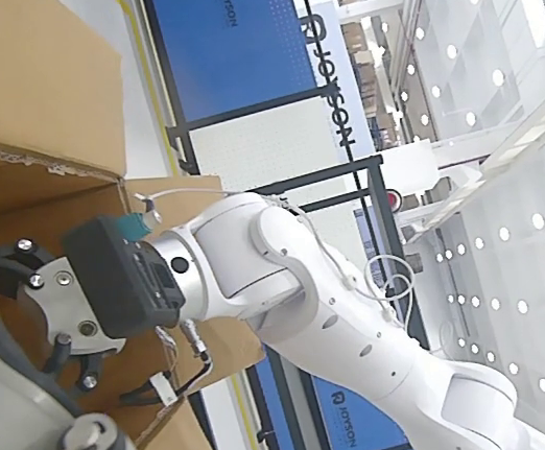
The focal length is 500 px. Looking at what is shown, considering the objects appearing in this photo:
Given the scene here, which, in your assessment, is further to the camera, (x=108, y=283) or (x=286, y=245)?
(x=286, y=245)

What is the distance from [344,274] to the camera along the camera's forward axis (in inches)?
18.50

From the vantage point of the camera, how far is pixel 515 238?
5.975 metres

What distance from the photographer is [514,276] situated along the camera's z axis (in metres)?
5.995

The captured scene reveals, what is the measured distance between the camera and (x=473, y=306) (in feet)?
20.861

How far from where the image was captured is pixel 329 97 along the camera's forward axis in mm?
3300

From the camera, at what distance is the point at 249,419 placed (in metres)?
2.965

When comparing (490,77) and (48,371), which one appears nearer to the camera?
(48,371)

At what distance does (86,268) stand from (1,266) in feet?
0.314

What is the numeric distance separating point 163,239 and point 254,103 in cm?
307.3

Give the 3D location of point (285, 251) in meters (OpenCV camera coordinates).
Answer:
(0.011, 0.022, 0.436)

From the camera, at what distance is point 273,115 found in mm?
3375

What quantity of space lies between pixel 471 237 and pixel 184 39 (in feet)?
14.918

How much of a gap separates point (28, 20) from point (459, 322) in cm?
671.6

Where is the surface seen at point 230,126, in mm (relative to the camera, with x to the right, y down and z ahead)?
(-258, -620, 3433)

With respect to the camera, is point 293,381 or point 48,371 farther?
point 293,381

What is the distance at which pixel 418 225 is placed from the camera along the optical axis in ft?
21.475

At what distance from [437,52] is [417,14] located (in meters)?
0.502

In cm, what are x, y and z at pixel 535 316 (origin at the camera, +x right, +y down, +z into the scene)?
(325.9, 111.3, 572.3)

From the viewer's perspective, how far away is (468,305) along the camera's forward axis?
637.9cm

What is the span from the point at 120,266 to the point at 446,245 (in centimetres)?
668.8

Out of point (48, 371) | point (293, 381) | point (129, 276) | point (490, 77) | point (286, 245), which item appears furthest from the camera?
point (490, 77)

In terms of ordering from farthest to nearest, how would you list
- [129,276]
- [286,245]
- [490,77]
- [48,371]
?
[490,77] > [286,245] > [48,371] > [129,276]
